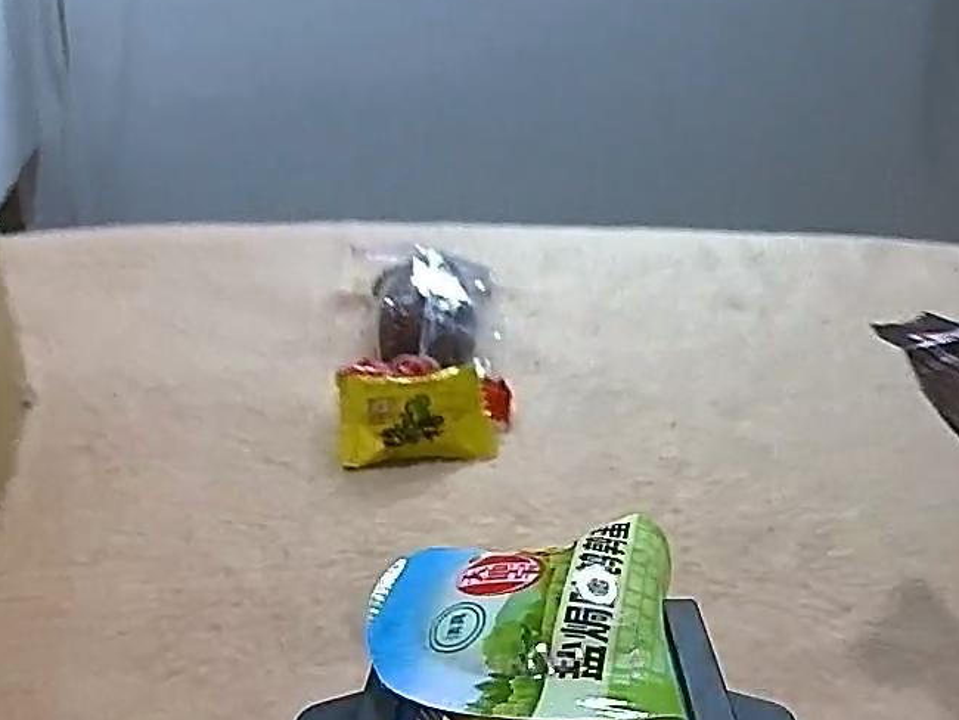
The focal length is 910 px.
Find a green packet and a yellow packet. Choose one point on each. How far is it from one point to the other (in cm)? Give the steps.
Green packet: at (533, 641), depth ≈ 9.7 cm
Yellow packet: at (434, 415), depth ≈ 26.8 cm
Offset across the image ≈ 3.8 cm
Depth offset = 26.8 - 9.7 = 17.1 cm
Total distance = √(offset across the image² + depth offset²) = √(3.8² + 17.1²) = 17.5 cm
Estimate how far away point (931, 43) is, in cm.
80.0
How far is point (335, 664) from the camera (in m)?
0.21
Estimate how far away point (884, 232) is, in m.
0.93
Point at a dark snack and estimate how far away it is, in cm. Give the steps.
Position in the image: (427, 309)
Edge pixels: (377, 302), (478, 310)
Apparent size = √((478 - 377)² + (310 - 302)²) = 101 px
Real size ≈ 3.3 cm
Distance from the camera = focal length · real size / apparent size = 910 · 3.3 / 101 = 29.7 cm
